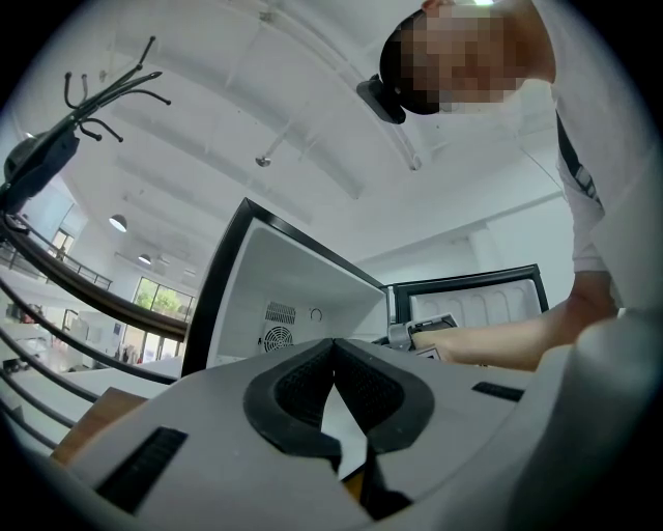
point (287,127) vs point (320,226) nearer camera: Point (287,127)
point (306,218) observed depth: 3.3 meters
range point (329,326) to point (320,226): 3.1 meters
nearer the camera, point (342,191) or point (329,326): Point (329,326)
